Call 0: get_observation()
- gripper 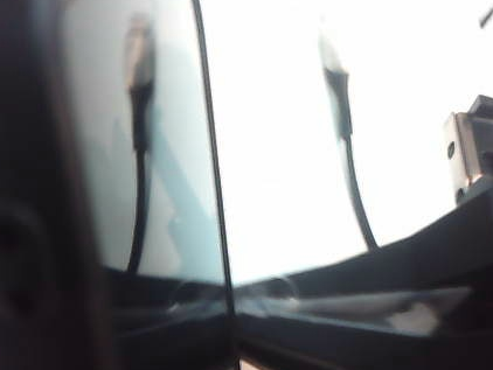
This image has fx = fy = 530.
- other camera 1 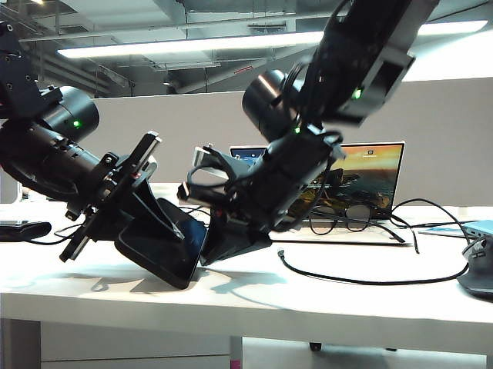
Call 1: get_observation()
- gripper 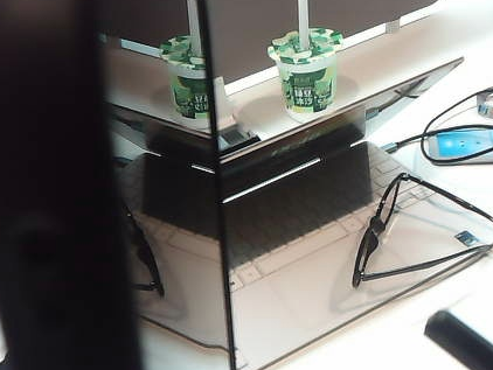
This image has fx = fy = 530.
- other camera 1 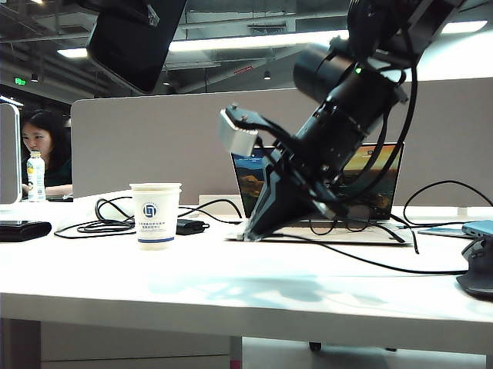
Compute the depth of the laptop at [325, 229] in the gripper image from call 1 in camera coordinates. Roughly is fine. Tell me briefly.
I'd estimate 529 mm.
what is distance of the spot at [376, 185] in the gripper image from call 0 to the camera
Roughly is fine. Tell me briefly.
228 mm or so.
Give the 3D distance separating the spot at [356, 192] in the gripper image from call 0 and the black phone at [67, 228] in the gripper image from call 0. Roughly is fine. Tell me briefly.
~136 mm
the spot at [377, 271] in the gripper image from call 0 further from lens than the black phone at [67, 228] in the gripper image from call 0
yes
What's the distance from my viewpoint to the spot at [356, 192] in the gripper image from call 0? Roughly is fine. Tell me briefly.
Approximately 215 mm.
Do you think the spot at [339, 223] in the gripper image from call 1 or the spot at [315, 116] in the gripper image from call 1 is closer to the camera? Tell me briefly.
The spot at [339, 223] in the gripper image from call 1, I think.
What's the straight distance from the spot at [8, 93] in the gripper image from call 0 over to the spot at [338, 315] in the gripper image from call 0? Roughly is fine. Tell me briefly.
Just about 85 mm.
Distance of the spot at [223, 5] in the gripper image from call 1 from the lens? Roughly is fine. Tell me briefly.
Roughly 694 mm.
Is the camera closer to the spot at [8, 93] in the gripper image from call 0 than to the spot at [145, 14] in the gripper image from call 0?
yes
